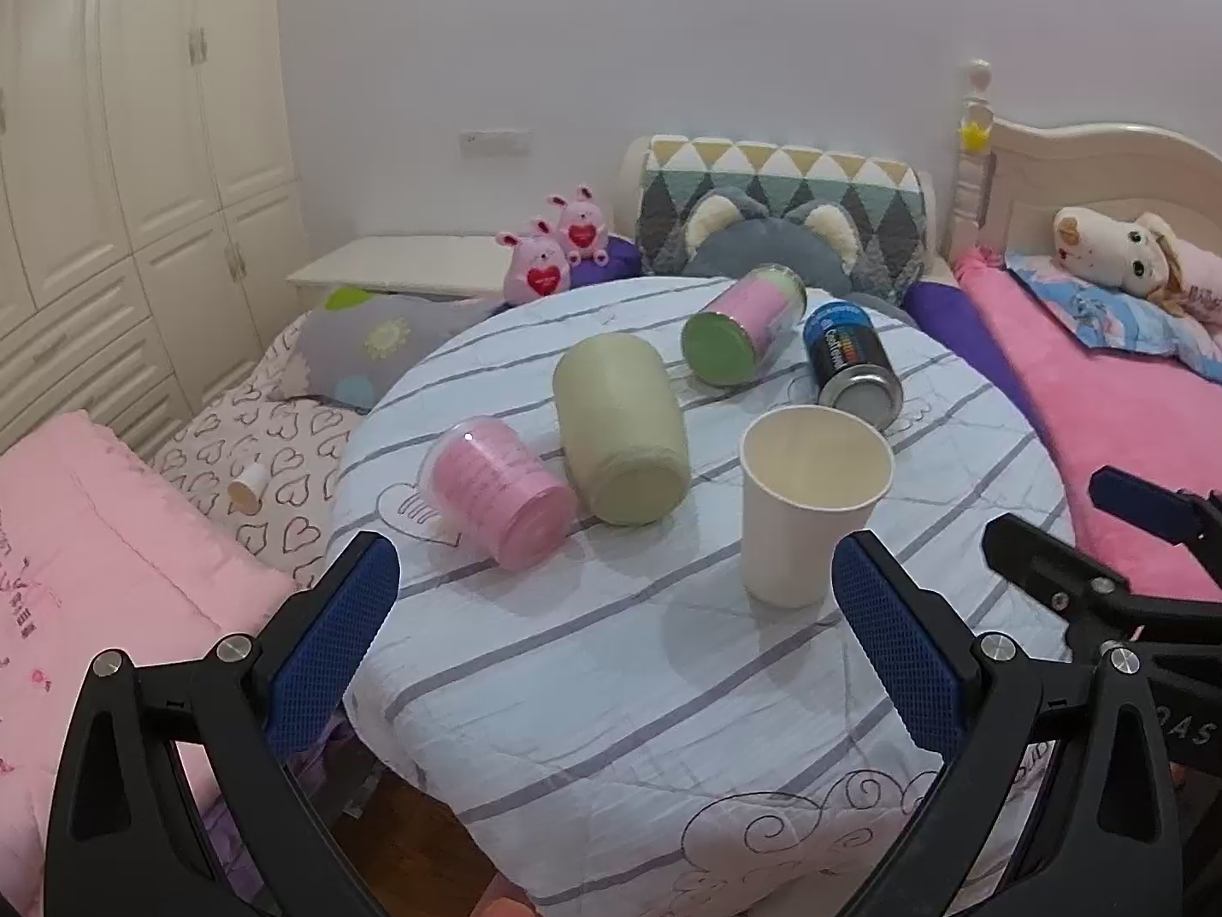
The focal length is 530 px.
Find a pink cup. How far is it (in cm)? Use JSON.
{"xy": [478, 476], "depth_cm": 26.0}
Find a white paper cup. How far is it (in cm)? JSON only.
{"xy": [816, 468], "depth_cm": 25.4}
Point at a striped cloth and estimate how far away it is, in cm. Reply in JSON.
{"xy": [658, 749], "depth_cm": 18.3}
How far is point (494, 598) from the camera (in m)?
0.254
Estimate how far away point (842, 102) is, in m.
1.046
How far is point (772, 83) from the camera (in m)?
1.081
